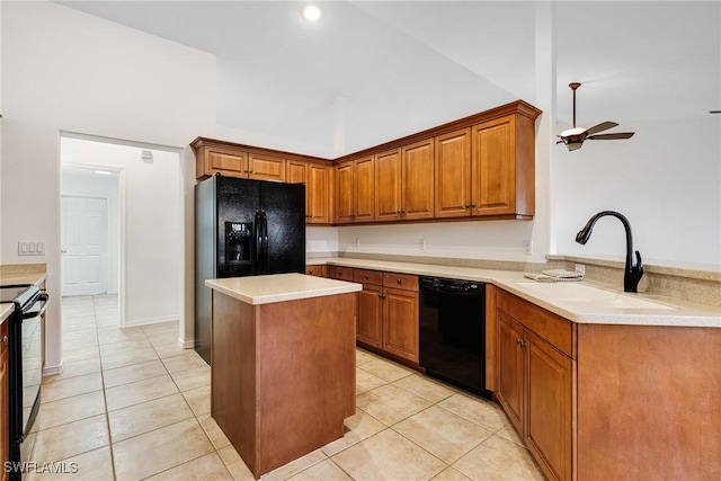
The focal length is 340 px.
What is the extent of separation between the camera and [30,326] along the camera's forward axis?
70.6 inches

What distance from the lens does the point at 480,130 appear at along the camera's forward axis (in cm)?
291

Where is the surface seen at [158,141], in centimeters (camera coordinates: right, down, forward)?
(-205, -100, 342)

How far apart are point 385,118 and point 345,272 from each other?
2.86 metres

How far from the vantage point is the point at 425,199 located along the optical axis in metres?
3.40

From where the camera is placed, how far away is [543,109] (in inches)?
110

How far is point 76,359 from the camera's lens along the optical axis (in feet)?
10.8

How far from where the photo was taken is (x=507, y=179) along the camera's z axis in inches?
108

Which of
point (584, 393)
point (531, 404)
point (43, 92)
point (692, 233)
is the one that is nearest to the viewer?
point (584, 393)

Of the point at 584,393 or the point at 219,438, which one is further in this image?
the point at 219,438

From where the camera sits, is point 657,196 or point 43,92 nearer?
point 43,92

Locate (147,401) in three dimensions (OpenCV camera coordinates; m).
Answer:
(-1.56, 1.18, 2.47)

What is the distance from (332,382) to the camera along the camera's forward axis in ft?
6.40

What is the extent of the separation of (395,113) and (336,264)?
2642 millimetres

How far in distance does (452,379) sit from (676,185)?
456cm

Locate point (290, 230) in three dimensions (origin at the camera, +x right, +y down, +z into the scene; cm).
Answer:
(-74, -11, 357)

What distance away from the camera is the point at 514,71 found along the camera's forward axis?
12.2 feet

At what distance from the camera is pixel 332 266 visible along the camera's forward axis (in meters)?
4.06

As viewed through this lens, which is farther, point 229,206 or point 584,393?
point 229,206

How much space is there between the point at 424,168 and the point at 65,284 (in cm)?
760

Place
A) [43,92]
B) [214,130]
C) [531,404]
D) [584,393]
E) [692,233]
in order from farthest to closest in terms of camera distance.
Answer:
[692,233]
[214,130]
[43,92]
[531,404]
[584,393]

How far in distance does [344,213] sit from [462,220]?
180 centimetres

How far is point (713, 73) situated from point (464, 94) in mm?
2649
